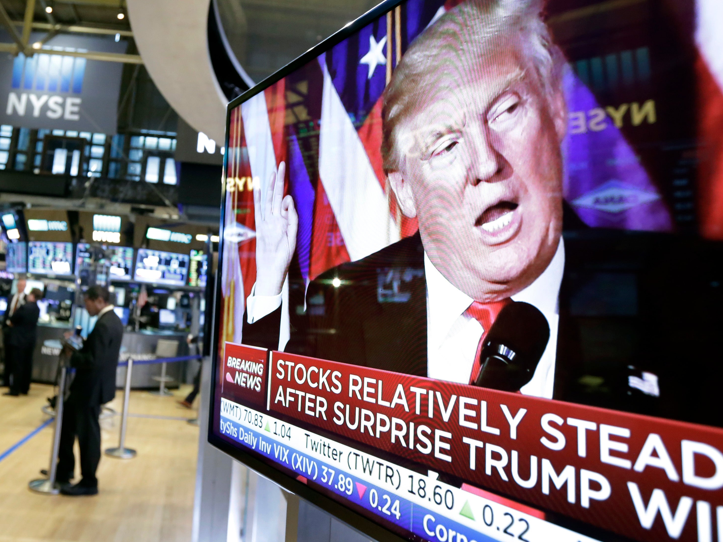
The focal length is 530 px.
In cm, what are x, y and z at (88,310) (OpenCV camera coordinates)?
(-235, 34, 468)

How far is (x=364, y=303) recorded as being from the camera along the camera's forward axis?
122 cm

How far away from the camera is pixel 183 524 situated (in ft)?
12.8

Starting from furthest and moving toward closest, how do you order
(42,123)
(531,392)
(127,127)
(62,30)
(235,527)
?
(127,127), (62,30), (42,123), (235,527), (531,392)

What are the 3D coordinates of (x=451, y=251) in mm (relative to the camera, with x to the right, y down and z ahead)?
(175, -39, 1035)

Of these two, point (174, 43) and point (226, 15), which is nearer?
point (174, 43)

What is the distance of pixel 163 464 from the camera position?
17.3 feet

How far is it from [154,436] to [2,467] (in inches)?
68.1

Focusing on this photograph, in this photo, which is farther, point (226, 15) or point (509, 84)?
point (226, 15)

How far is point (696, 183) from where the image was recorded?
26.4 inches

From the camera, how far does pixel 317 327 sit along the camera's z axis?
4.46 ft

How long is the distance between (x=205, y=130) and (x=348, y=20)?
1782 mm

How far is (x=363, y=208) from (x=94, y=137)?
1882 centimetres

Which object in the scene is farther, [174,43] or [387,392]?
[174,43]

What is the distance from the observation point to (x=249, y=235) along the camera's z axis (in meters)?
1.70

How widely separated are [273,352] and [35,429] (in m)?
6.00

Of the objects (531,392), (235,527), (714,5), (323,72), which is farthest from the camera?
(235,527)

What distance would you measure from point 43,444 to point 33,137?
49.2 ft

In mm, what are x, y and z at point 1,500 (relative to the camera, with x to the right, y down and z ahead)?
(-2698, 1719, 4090)

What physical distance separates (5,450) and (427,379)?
5772 millimetres

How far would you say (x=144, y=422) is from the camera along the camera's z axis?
7.04 metres

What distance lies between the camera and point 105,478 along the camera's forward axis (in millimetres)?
4783

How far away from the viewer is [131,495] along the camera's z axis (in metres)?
4.42
